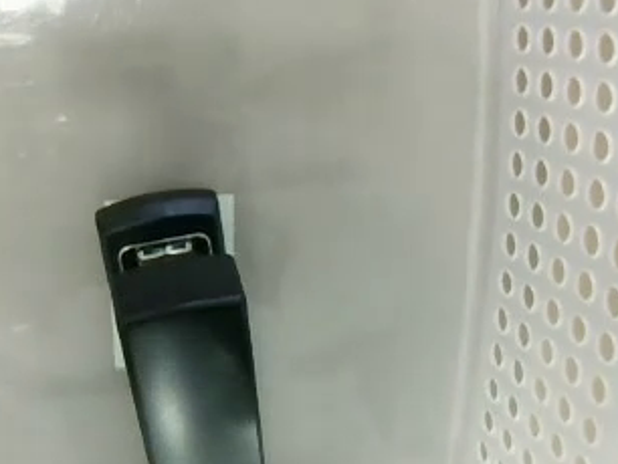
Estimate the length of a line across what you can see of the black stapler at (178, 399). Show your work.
Real size ≈ 2.7 cm
Opposite edges: (136, 406), (254, 388)
Size in the image = √((254 - 136)² + (406 - 388)²) = 119 px
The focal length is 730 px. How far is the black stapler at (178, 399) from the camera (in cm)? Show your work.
Depth = focal length × real size / size in the image = 730 × 2.7 / 119 = 16.6 cm
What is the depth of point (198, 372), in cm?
16.4
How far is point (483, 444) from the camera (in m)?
0.222
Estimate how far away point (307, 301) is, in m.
0.205
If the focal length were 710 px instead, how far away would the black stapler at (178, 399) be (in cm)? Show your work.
Depth = focal length × real size / size in the image = 710 × 2.7 / 119 = 16.1 cm
